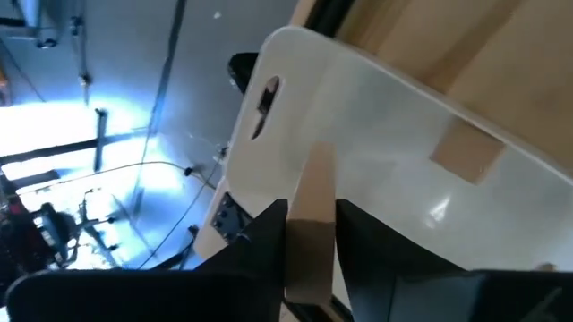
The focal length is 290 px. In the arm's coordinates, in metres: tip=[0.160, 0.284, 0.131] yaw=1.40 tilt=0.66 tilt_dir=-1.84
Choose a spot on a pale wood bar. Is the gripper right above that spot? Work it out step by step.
Pale wood bar: pixel (312, 219)
Spot straight below the gripper: (417, 146)
Offset right in the picture ≈ 0.011 m (measured parallel to the ground, though from here the point appears left of the landing spot)
Offset up in the picture ≈ 0.009 m (measured parallel to the ground, though from here the point appears below the landing spot)
Picture right, in the arm's axes = (cos(yaw), sin(yaw)) = (cos(1.40), sin(1.40)) = (0.170, 0.985)
Picture up, in the arm's axes = (-sin(yaw), cos(yaw)) = (-0.985, 0.170)
Move = offset right × picture right + offset up × picture up = 0.011 × (0.170, 0.985) + 0.009 × (-0.985, 0.170) = (-0.007, 0.012) m
New position = tip + move = (0.160, 0.284) + (-0.007, 0.012) = (0.153, 0.296) m
Distance to move = √((-0.007)² + 0.012²) = 0.014 m
Lined up (within 0.02 m)? 0.014 < 0.02, so yes
